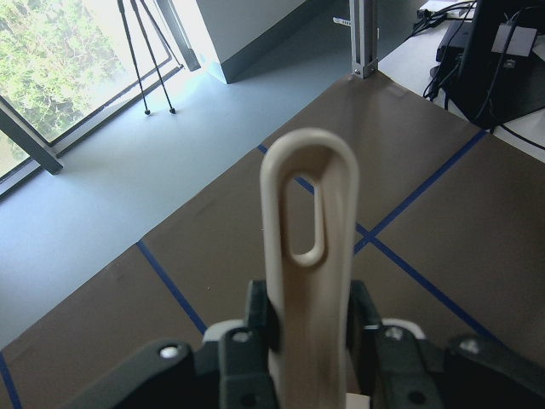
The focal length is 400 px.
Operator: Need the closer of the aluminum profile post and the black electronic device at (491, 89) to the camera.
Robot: That's the aluminum profile post.
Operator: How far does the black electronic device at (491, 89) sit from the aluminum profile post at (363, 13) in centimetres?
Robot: I get 25.4 cm.
